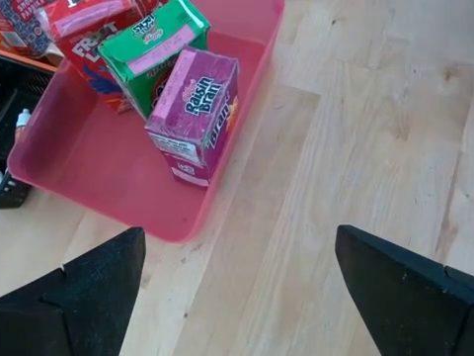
[request] Would the green packet at <139, 52> survive a crop that discards everything to the left of the gripper?
[reply] No.
[request] If something struck the pink-red tray at <86, 156> on its left as seen in the photo, would the pink-red tray at <86, 156> move toward the edge or the middle of the frame?
[reply] The middle.
